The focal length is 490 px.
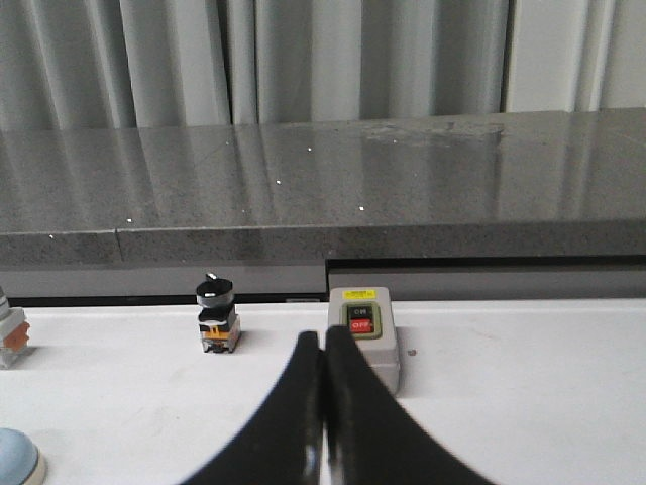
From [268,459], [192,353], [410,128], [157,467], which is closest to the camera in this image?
[268,459]

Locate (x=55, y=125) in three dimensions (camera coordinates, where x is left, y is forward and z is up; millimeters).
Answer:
(556, 1020, 217)

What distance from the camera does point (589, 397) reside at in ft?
1.274

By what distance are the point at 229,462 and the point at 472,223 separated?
45.0 cm

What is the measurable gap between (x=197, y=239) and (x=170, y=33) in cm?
58.6

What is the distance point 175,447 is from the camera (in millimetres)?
368

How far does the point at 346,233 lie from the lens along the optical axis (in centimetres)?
50.0

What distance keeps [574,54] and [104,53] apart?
2.831ft

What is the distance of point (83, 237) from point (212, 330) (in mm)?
187

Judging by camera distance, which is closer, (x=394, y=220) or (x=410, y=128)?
(x=394, y=220)

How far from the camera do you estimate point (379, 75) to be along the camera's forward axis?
0.937 meters

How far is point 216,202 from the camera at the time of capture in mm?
580

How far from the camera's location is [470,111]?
0.968 metres

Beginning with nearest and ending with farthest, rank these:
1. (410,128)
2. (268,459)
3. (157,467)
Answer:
(268,459), (157,467), (410,128)

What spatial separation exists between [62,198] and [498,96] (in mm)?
766

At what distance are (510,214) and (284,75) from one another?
1.928 ft

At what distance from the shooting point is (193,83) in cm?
94.7

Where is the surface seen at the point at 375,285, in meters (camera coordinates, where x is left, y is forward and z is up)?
(-0.053, 0.531, -0.057)

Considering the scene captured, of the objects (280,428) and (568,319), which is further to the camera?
(568,319)

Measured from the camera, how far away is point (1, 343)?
1.491 feet

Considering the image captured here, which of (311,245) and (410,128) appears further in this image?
(410,128)

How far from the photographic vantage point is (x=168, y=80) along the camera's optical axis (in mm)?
966

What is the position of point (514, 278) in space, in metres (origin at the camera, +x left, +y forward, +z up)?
(-0.193, 0.511, -0.048)
